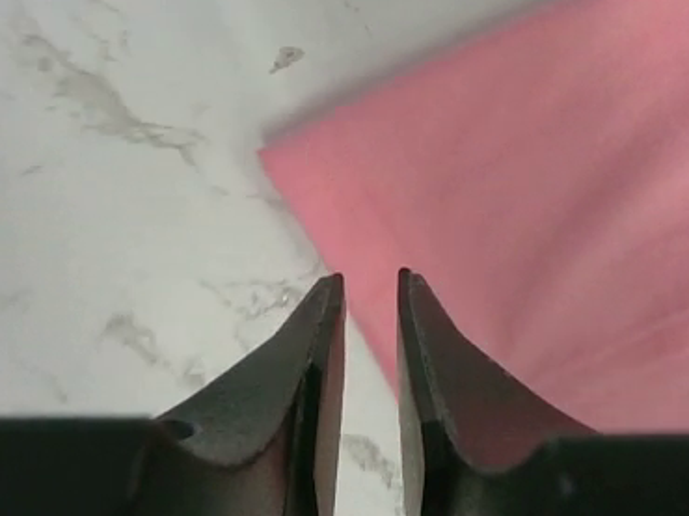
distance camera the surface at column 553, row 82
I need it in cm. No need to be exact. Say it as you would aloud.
Twenty-two centimetres.
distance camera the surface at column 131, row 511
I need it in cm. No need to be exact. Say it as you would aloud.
Three centimetres.
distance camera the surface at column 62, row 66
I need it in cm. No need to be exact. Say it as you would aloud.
Twenty-three centimetres.
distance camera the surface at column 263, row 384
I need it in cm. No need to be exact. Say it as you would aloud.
Nine centimetres.
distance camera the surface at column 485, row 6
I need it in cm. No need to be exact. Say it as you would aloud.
Twenty-one centimetres.
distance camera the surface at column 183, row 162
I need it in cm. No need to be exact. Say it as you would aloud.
Twenty-four centimetres.
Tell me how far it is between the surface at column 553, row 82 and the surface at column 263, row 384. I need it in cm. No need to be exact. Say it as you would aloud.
Sixteen centimetres.
